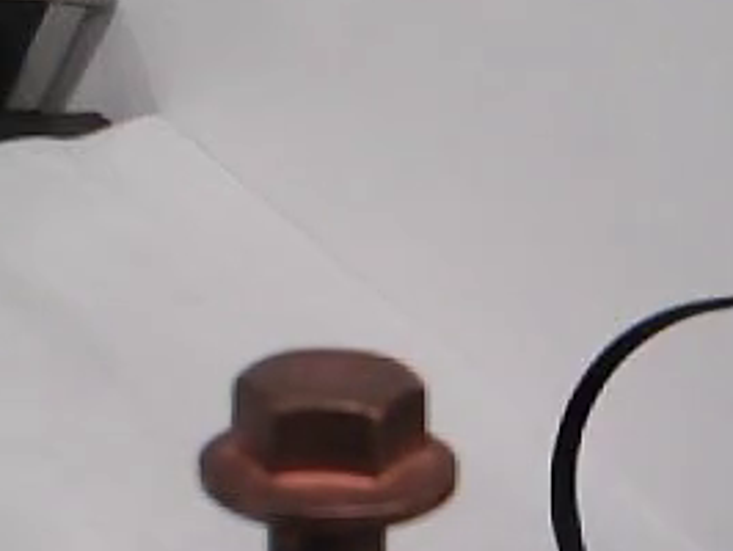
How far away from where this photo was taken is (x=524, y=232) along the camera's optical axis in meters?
0.766

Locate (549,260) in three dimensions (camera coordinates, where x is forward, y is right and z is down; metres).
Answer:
(0.761, 0.102, -0.008)

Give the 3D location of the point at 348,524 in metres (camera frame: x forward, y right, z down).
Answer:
(0.100, -0.001, 0.019)

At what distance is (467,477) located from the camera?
0.668 meters

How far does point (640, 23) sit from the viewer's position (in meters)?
0.721

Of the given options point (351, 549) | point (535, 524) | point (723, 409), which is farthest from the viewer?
point (723, 409)

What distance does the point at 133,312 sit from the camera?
0.622m

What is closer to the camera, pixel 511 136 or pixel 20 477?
pixel 20 477

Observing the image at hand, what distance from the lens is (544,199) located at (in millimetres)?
758

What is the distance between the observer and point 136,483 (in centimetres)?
50.7

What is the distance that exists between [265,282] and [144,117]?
0.185m

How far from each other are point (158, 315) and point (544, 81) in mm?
257

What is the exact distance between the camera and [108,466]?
505mm

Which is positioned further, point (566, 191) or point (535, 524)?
point (566, 191)

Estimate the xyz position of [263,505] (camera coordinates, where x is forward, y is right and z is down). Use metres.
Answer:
(0.100, -0.008, 0.017)

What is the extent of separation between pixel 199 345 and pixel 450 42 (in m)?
0.246

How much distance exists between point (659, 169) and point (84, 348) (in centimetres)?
32.8

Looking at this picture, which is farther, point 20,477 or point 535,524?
point 535,524

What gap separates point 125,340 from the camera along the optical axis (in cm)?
59.6

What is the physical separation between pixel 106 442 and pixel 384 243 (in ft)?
1.037

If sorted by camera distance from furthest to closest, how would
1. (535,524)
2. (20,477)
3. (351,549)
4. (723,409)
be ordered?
(723,409) > (535,524) > (20,477) > (351,549)

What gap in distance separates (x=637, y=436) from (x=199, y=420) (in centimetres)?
28.9

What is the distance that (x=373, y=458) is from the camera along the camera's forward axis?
0.101 metres
